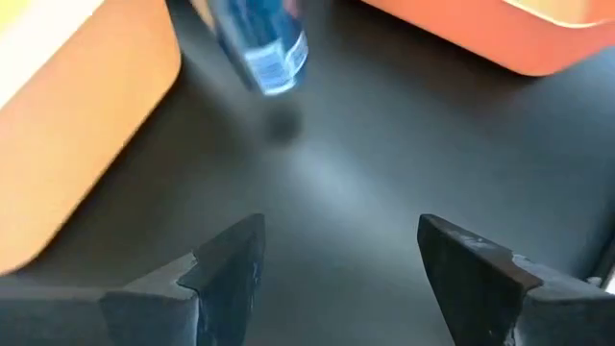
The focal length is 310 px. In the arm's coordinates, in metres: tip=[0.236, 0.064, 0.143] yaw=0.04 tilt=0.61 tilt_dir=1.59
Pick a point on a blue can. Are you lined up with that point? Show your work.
Blue can: at (257, 28)
Where the gripper would land if lowered straight down: (324, 243)
Offset right in the picture ≈ -0.041 m
Offset up in the picture ≈ 0.114 m
Picture right, in the arm's axes = (cos(yaw), sin(yaw)) = (cos(0.04), sin(0.04)) = (0.999, 0.040)
Picture up, in the arm's axes = (-sin(yaw), cos(yaw)) = (-0.040, 0.999)
Move = offset right × picture right + offset up × picture up = -0.041 × (0.999, 0.040) + 0.114 × (-0.040, 0.999) = (-0.046, 0.112) m
New position = tip + move = (0.236, 0.064) + (-0.046, 0.112) = (0.190, 0.176) m
Distance to move = √((-0.046)² + 0.112²) = 0.121 m
Lined up (within 0.02 m)? 0.121 ≥ 0.02, so no
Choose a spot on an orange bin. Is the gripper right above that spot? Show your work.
Orange bin: at (534, 35)
Where the gripper would land if lowered straight down: (324, 243)
Offset right in the picture ≈ 0.168 m
Offset up in the picture ≈ 0.159 m
Picture right, in the arm's axes = (cos(yaw), sin(yaw)) = (cos(0.04), sin(0.04)) = (0.999, 0.040)
Picture up, in the arm's axes = (-sin(yaw), cos(yaw)) = (-0.040, 0.999)
Move = offset right × picture right + offset up × picture up = 0.168 × (0.999, 0.040) + 0.159 × (-0.040, 0.999) = (0.161, 0.166) m
New position = tip + move = (0.236, 0.064) + (0.161, 0.166) = (0.397, 0.230) m
Distance to move = √(0.161² + 0.166²) = 0.231 m
Lined up (within 0.02 m)? 0.231 ≥ 0.02, so no
